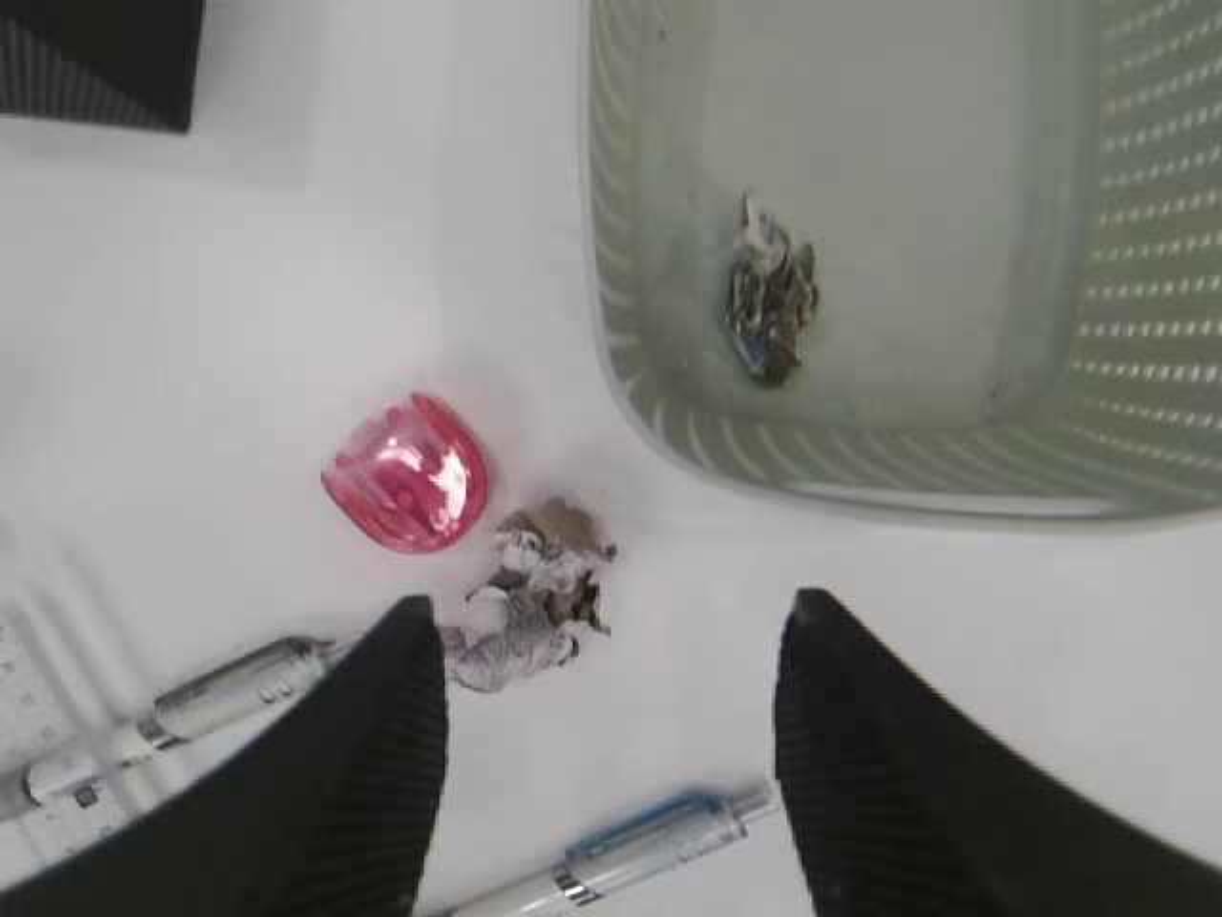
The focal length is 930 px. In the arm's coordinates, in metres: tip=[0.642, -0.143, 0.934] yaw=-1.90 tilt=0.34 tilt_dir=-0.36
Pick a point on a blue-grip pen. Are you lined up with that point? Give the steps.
Blue-grip pen: pixel (613, 860)
Going straight down, the gripper lands at: (590, 468)
Error right in the picture ≈ 0.006 m
Error up in the picture ≈ -0.106 m
Picture right, in the arm's axes = (cos(yaw), sin(yaw)) = (cos(-1.90), sin(-1.90)) = (-0.323, -0.946)
Picture up, in the arm's axes = (-sin(yaw), cos(yaw)) = (0.946, -0.323)
Move = error right · picture right + error up · picture up = 0.006 · (-0.323, -0.946) + (-0.106) · (0.946, -0.323) = (-0.102, 0.029) m
New position = tip + move = (0.642, -0.143) + (-0.102, 0.029) = (0.540, -0.114) m
Distance to move = √((-0.102)² + 0.029²) = 0.106 m
Lined up (within 0.02 m)? 0.106 ≥ 0.02, so no
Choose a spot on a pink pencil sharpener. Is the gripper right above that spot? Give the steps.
Pink pencil sharpener: pixel (405, 476)
Going straight down, the gripper lands at: (590, 468)
Error right in the picture ≈ -0.050 m
Error up in the picture ≈ 0.000 m
Picture right, in the arm's axes = (cos(yaw), sin(yaw)) = (cos(-1.90), sin(-1.90)) = (-0.323, -0.946)
Picture up, in the arm's axes = (-sin(yaw), cos(yaw)) = (0.946, -0.323)
Move = error right · picture right + error up · picture up = -0.050 · (-0.323, -0.946) + 0.000 · (0.946, -0.323) = (0.016, 0.047) m
New position = tip + move = (0.642, -0.143) + (0.016, 0.047) = (0.658, -0.096) m
Distance to move = √(0.016² + 0.047²) = 0.050 m
Lined up (within 0.02 m)? 0.050 ≥ 0.02, so no
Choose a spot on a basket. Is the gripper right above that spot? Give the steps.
Basket: pixel (1146, 230)
Going straight down, the gripper lands at: (590, 468)
Error right in the picture ≈ 0.144 m
Error up in the picture ≈ 0.065 m
Picture right, in the arm's axes = (cos(yaw), sin(yaw)) = (cos(-1.90), sin(-1.90)) = (-0.323, -0.946)
Picture up, in the arm's axes = (-sin(yaw), cos(yaw)) = (0.946, -0.323)
Move = error right · picture right + error up · picture up = 0.144 · (-0.323, -0.946) + 0.065 · (0.946, -0.323) = (0.015, -0.157) m
New position = tip + move = (0.642, -0.143) + (0.015, -0.157) = (0.657, -0.300) m
Distance to move = √(0.015² + (-0.157)²) = 0.158 m
Lined up (within 0.02 m)? 0.158 ≥ 0.02, so no
